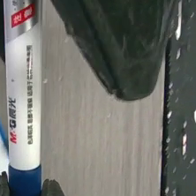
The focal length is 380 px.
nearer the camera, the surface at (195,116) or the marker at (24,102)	marker at (24,102)
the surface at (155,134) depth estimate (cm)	43.0
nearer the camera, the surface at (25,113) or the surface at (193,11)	surface at (25,113)
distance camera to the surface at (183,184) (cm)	42.8
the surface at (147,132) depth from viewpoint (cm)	42.8
